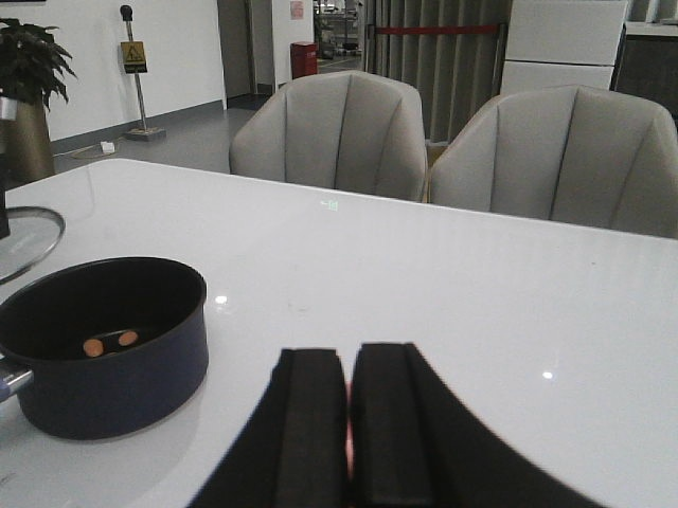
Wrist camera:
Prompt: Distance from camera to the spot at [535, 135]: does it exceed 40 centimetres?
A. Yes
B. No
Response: A.

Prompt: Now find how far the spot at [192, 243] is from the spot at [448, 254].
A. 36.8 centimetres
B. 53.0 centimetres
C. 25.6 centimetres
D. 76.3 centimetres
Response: A.

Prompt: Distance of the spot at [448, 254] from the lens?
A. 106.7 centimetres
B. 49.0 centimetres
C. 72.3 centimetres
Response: C.

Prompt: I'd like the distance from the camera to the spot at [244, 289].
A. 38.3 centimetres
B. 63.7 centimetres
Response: B.

